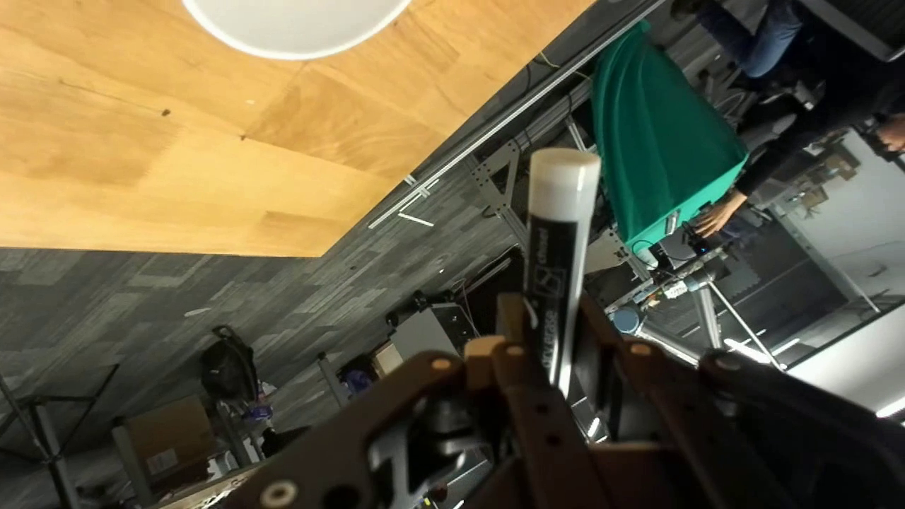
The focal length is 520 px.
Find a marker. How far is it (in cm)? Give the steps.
Pixel: (563, 182)
Opposite edges: (526, 267), (583, 274)
Apparent size = √((583 − 526)² + (274 − 267)²) = 57 px
Real size ≈ 1.6 cm
Depth = focal length × real size / apparent size = 520 × 1.6 / 57 = 14.6 cm
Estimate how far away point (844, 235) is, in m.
4.586
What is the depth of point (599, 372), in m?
0.140
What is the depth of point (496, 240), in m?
3.752
